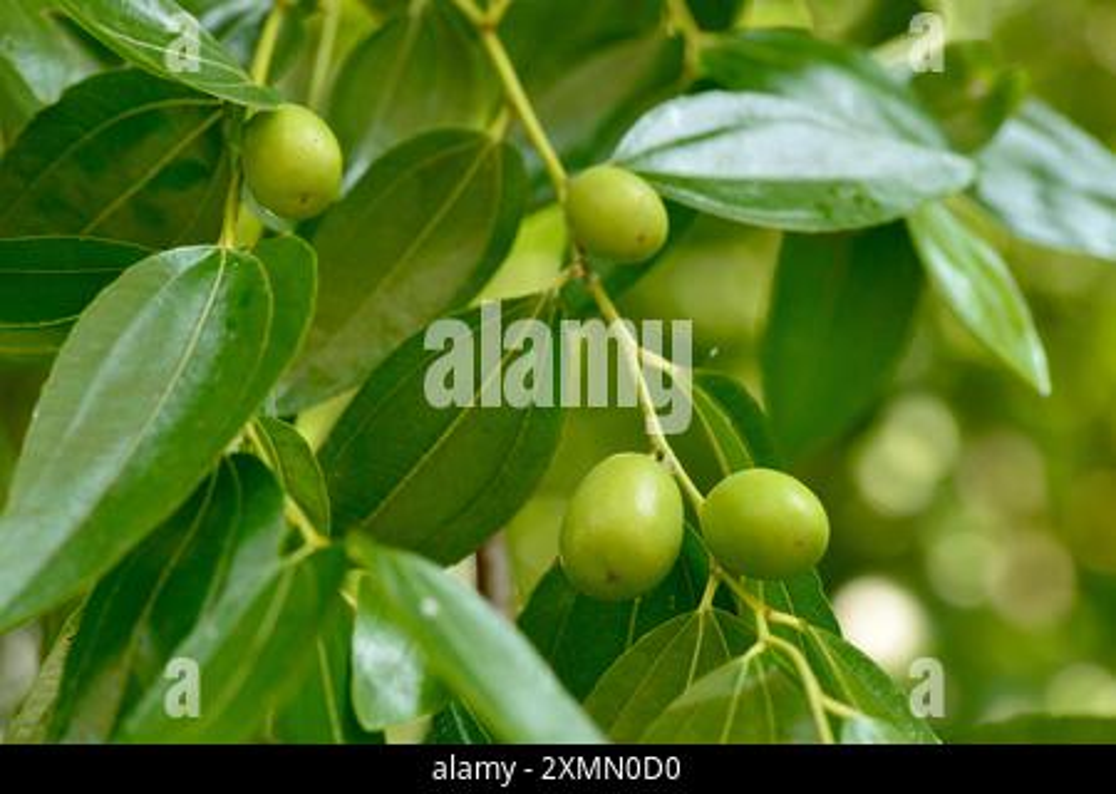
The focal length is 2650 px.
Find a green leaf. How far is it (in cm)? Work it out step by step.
Pixel: (784, 162)
Opposite edges: (623, 142), (965, 184)
Size in pixels = √((965 - 623)² + (184 - 142)²) = 345 px
Physical size ≈ 4.9 cm
Depth = focal length · physical size / size in pixels = 2650 · 4.9 / 345 = 37.6 cm
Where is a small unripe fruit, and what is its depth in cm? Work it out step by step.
Pixel: (623, 529)
Opposite edges: (598, 596), (648, 457)
Size in pixels = √((648 - 598)² + (596 - 457)²) = 148 px
Physical size ≈ 1.8 cm
Depth = focal length · physical size / size in pixels = 2650 · 1.8 / 148 = 32.2 cm
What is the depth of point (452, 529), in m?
0.35
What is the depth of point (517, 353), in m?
0.36
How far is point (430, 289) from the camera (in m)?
0.39
